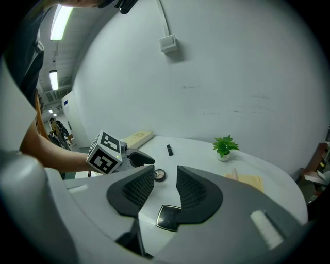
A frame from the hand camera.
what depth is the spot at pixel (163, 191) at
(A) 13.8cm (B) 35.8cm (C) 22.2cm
C
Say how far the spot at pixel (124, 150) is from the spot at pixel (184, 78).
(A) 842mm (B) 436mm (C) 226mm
B
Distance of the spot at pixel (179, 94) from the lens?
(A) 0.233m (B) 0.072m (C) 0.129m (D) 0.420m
D
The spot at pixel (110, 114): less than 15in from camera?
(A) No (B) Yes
A
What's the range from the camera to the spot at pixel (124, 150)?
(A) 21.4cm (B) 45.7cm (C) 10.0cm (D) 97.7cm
A
